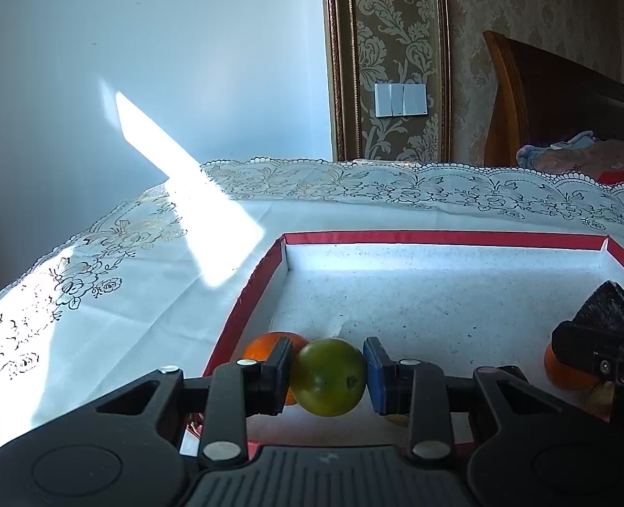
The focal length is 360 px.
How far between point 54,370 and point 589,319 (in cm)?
32.9

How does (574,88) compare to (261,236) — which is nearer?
(261,236)

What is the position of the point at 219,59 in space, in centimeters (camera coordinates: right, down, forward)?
(-21.6, -44.4, 71.8)

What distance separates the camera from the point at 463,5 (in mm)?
881

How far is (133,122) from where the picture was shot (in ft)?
2.298

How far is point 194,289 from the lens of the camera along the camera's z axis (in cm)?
29.6

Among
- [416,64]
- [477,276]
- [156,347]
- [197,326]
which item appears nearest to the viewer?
[156,347]

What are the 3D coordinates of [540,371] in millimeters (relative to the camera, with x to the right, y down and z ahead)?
(141, 73, 180)

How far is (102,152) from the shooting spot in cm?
69.6

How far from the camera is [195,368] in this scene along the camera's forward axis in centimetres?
21.3

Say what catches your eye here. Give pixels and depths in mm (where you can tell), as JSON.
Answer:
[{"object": "round green fruit", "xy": [327, 377], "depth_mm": 128}, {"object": "lace-patterned tablecloth", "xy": [92, 304]}, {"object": "orange", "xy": [268, 346]}]

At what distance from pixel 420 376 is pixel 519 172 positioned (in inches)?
21.72

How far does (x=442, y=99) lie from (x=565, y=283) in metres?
0.846

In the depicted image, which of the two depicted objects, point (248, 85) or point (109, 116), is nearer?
point (109, 116)

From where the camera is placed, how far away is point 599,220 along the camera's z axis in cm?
35.9

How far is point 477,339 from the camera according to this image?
214 mm

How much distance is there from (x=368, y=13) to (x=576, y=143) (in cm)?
104.0

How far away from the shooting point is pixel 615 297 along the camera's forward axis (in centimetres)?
10.7
